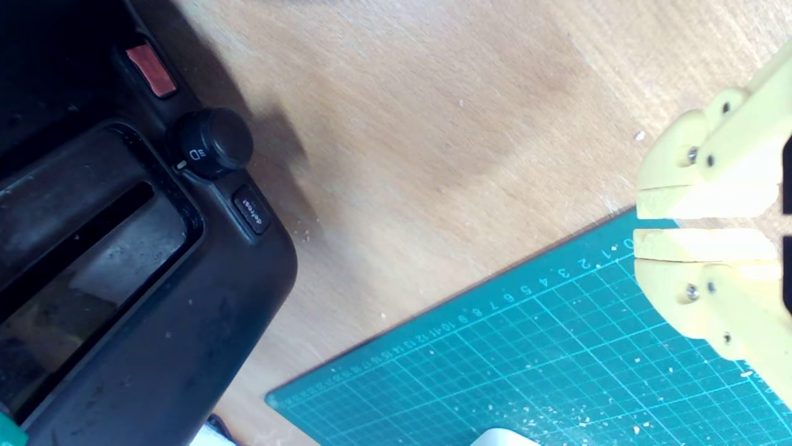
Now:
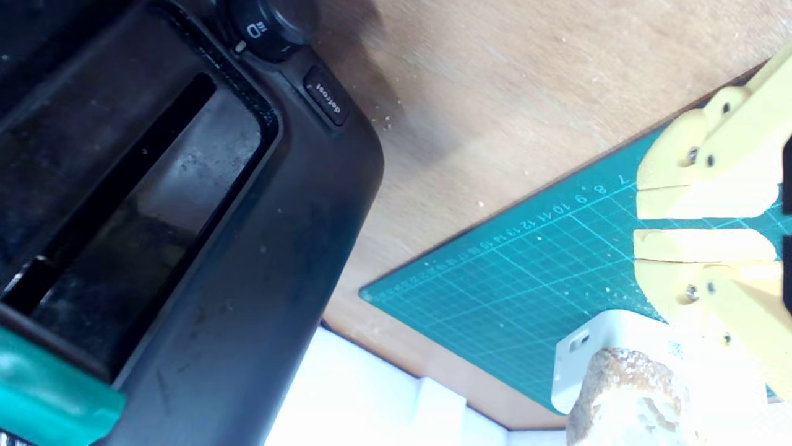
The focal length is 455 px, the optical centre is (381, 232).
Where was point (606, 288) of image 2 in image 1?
[489, 406]
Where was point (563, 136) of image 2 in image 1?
[447, 264]
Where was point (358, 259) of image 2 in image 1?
[268, 360]
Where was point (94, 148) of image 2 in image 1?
[38, 233]
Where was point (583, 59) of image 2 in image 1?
[458, 207]
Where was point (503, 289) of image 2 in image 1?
[403, 400]
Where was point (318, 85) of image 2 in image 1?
[244, 200]
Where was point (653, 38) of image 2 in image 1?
[506, 198]
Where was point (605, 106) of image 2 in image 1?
[476, 244]
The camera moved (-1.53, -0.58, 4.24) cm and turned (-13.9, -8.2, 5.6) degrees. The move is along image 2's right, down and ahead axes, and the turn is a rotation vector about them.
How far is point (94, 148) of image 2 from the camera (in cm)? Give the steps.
Same point in image 1: (38, 233)
Lens distortion: small
Without the rotation = (38, 233) rotated by (13.9, 8.2, -5.6) degrees = (122, 154)
Disparity in x = 122 - 94 = 28 px
Pixels from centre = 122 - 381 = -259 px
Depth = (focal length * move right - pixels from centre * move ahead) / disparity = (455 * (-1.53) - (-259) * 4.24) / 28 = (-696.15 - (-1098.16)) / 28 = 402.01 / 28 = 14.4 cm
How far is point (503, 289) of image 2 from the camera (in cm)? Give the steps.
Same point in image 1: (403, 400)
Lens distortion: small
Without the rotation = (403, 400) rotated by (13.9, 8.2, -5.6) degrees = (477, 279)
Disparity in x = 477 - 503 = -26 px
Pixels from centre = 477 - 381 = 96 px
Depth = (focal length * move right - pixels from centre * move ahead) / disparity = (455 * (-1.53) - 96 * 4.24) / (-26) = (-696.15 - 407.04) / (-26) = -1103.19 / (-26) = 42.4 cm
